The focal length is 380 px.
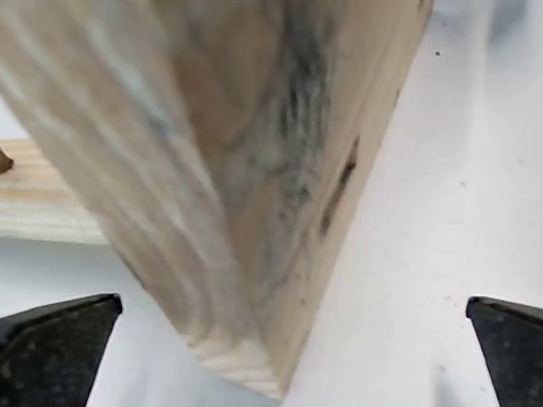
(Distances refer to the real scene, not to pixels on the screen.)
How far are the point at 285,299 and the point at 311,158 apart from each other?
3.5cm

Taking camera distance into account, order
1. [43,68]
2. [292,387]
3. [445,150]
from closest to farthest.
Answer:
[43,68], [292,387], [445,150]

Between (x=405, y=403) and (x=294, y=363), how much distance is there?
0.113ft

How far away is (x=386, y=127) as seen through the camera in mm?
183

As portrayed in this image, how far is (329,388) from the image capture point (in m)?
0.108

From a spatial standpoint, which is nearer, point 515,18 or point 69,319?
point 69,319

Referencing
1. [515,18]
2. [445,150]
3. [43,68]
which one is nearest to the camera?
[43,68]

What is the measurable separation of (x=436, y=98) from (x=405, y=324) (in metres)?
0.124

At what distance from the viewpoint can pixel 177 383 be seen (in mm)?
115

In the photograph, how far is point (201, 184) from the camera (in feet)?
0.187

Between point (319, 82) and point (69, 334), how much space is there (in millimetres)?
76

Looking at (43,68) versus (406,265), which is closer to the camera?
(43,68)

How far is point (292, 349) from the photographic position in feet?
0.350

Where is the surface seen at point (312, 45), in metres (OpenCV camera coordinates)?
(0.008, -0.031, 0.083)

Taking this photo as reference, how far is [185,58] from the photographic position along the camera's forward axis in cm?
4.9

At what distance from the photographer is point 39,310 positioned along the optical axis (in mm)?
73

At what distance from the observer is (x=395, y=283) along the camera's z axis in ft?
0.425

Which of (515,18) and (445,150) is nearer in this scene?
(445,150)

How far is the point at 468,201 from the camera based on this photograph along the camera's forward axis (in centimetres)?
14.9

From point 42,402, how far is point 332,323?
8.5 centimetres

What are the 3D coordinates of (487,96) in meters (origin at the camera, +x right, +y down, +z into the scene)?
(0.105, -0.051, 0.193)

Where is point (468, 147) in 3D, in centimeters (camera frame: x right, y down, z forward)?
(8.5, -2.4, 17.0)
